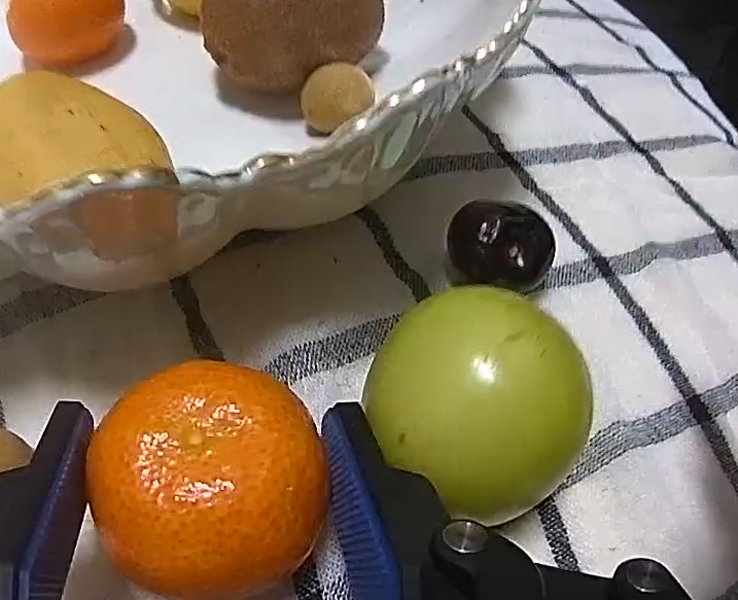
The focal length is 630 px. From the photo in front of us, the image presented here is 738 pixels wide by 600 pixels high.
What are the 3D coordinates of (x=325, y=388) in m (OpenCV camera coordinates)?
(-0.010, 0.022, 0.155)

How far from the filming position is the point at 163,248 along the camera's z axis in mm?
122

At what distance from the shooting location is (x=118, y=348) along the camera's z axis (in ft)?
0.510

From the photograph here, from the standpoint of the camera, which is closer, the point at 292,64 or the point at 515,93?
the point at 292,64

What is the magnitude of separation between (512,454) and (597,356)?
75mm

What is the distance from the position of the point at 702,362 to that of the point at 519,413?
0.100 m

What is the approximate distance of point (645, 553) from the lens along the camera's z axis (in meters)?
0.138

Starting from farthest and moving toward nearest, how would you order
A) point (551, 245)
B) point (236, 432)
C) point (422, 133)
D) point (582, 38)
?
1. point (582, 38)
2. point (551, 245)
3. point (422, 133)
4. point (236, 432)

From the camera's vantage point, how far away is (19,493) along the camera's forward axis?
0.080 meters

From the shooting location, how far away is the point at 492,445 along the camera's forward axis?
10.8cm

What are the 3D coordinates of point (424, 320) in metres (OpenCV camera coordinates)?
(0.010, 0.004, 0.119)

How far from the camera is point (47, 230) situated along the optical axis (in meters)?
0.099

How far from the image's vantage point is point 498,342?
0.112 metres

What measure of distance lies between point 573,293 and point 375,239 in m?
0.063

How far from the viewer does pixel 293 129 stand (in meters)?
0.202

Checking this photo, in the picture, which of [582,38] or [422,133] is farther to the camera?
[582,38]

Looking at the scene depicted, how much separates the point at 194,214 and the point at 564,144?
0.532 feet

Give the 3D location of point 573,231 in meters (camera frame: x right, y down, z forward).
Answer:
(0.068, -0.021, 0.200)

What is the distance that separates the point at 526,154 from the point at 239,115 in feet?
0.338

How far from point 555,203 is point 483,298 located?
0.102 metres

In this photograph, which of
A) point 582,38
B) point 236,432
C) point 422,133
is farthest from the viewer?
point 582,38

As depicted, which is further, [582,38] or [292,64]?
[582,38]

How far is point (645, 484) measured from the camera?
149mm
